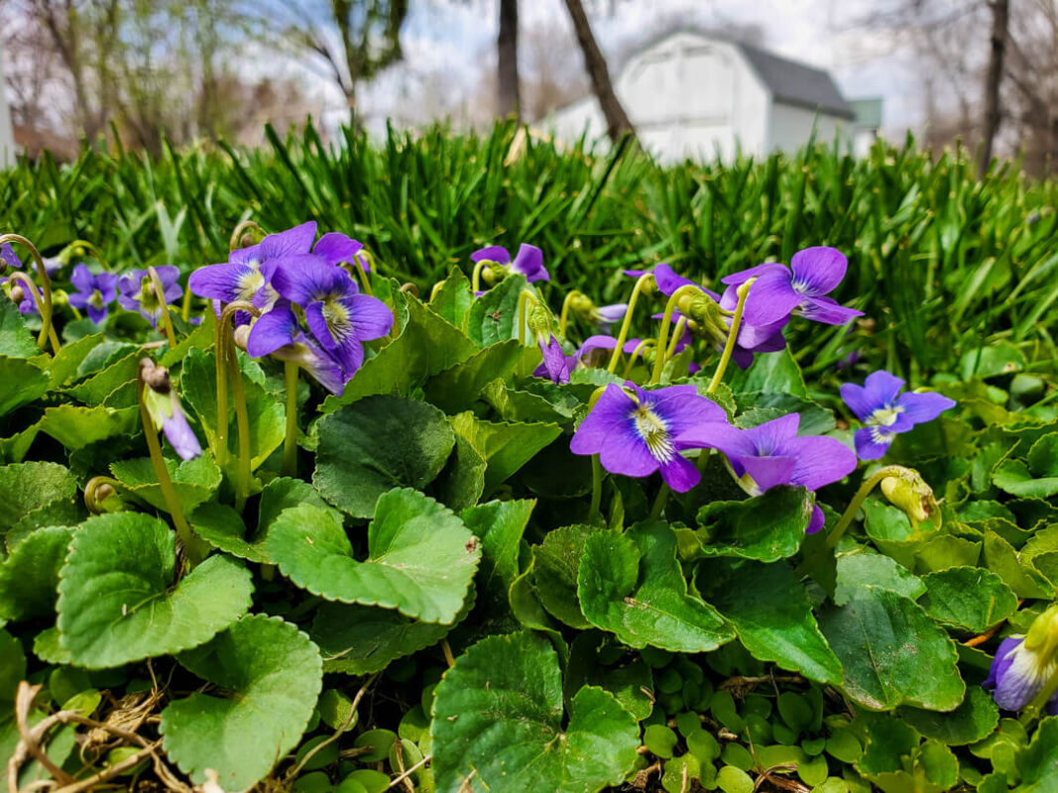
**Question:** Range to the curved flower stem seen at (236, 394) in millimeters? Reply in plain English.
**Answer:** Estimated at 170 millimetres.

**Question:** From the camera, how far is the violet flower cluster seen at (701, 426) in millimeters? Reply in plain English.
**Answer:** Estimated at 166 millimetres.

**Question:** What's the distance to the green flower stalk seen at (180, 439) from the camera position in millimeters? Reply in plain English.
**Answer:** Around 150 millimetres.

**Question:** Please tell me the depth of the spot at pixel (451, 362) as seen from the camera. Report lengths in millimeters. Reply in plain English.
**Answer:** Close to 204 millimetres.

**Question:** Looking at this photo, what's the depth of the heart-shaped green leaf seen at (394, 560) in millimeters? Reply in plain English.
**Answer:** Roughly 166 millimetres from the viewpoint.

**Question:** Camera-to-spot at pixel (560, 477) range in millimeters? Reply in plain English.
**Answer:** Somewhere near 203 millimetres.

